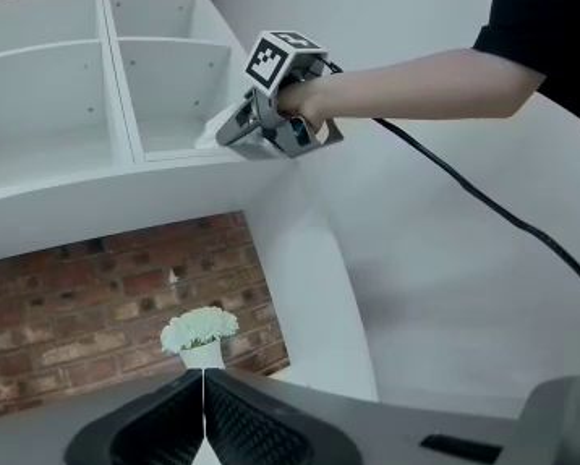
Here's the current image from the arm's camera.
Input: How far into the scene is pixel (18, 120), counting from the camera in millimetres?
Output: Around 302 millimeters.
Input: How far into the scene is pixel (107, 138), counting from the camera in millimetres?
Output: Around 477 millimeters.
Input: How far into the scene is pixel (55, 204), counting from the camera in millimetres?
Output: Around 239 millimeters.
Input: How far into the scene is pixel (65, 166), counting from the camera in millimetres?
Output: Around 396 millimeters.
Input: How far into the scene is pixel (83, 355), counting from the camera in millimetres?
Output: Around 359 millimeters.
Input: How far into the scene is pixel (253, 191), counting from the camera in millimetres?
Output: Around 540 millimeters.
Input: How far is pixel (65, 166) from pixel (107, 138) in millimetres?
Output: Around 130 millimeters.
